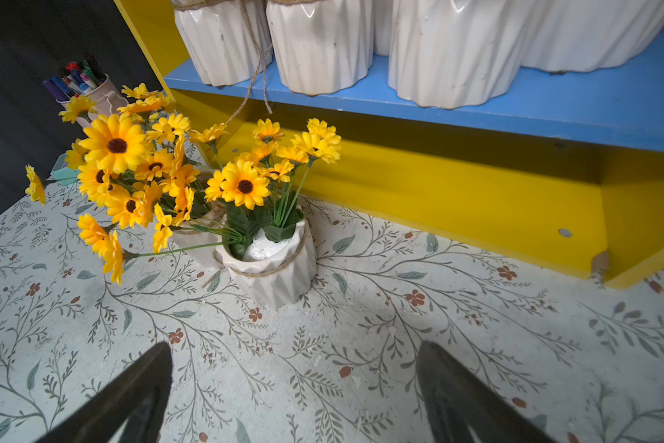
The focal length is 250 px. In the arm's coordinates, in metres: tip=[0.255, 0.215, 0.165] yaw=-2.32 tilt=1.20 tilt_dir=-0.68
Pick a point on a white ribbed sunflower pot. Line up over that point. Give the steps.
White ribbed sunflower pot: pixel (321, 32)
Where the gripper would land: (333, 411)
Error right in the picture ≈ 0.023 m (as if seen from straight overhead; perspective puts the point's pixel left of the landing spot)
Error up in the picture ≈ 0.199 m
Picture right, in the arm's axes = (cos(yaw), sin(yaw)) = (cos(-2.32), sin(-2.32)) = (-0.681, -0.732)
Picture up, in the arm's axes = (-sin(yaw), cos(yaw)) = (0.732, -0.681)
Move = error right × picture right + error up × picture up = 0.023 × (-0.681, -0.732) + 0.199 × (0.732, -0.681) = (0.130, -0.152) m
Goal = tip + move = (0.255, 0.215) + (0.130, -0.152) = (0.385, 0.063) m
Distance to move = √(0.130² + (-0.152)²) = 0.200 m
Lined up already (within 0.02 m)? 0.200 ≥ 0.02, so no
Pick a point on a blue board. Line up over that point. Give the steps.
Blue board: pixel (588, 101)
Where the gripper would land: (333, 411)
Error right in the picture ≈ 0.189 m
Error up in the picture ≈ 0.135 m
Picture right, in the arm's axes = (cos(yaw), sin(yaw)) = (cos(-2.32), sin(-2.32)) = (-0.681, -0.732)
Picture up, in the arm's axes = (-sin(yaw), cos(yaw)) = (0.732, -0.681)
Move = error right × picture right + error up × picture up = 0.189 × (-0.681, -0.732) + 0.135 × (0.732, -0.681) = (-0.030, -0.230) m
Goal = tip + move = (0.255, 0.215) + (-0.030, -0.230) = (0.225, -0.015) m
Distance to move = √((-0.030)² + (-0.230)²) = 0.232 m
Lined up already (within 0.02 m)? 0.232 ≥ 0.02, so no
